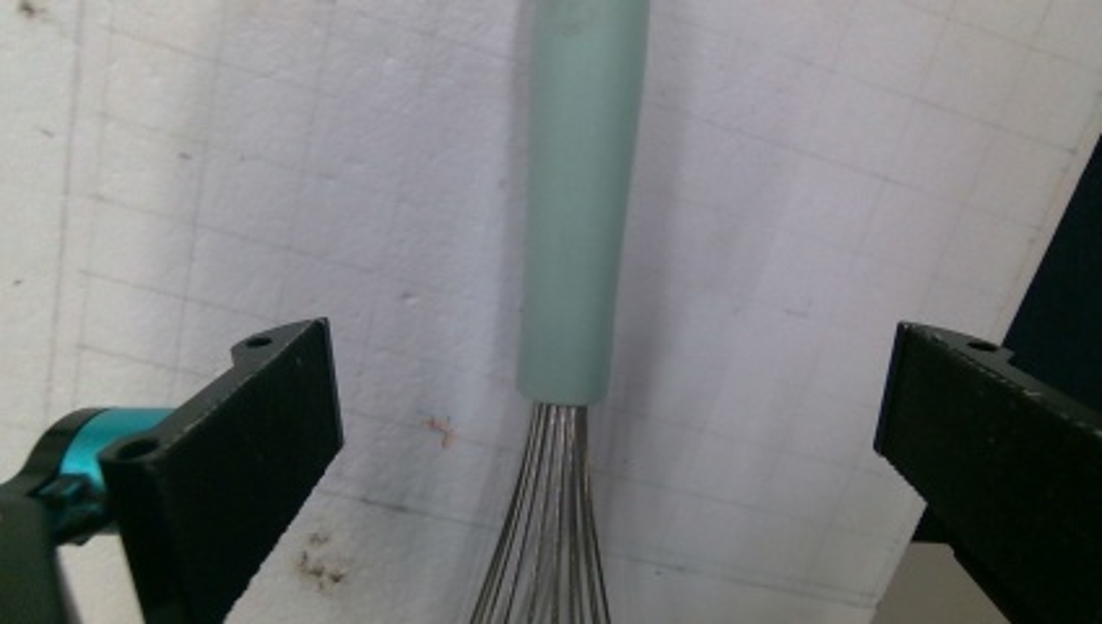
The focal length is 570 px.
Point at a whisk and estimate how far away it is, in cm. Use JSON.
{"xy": [544, 578], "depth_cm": 16.4}
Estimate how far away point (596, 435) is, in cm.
15.7
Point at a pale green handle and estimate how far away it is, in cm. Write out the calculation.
Location: (591, 32)
Opposite edges: (528, 197), (624, 204)
Size in the image = √((624 - 528)² + (204 - 197)²) = 96 px
Actual size ≈ 2.1 cm
Depth = focal length · actual size / size in the image = 570 · 2.1 / 96 = 12.5 cm
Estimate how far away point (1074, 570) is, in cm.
6.4
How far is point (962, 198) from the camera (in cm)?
14.8
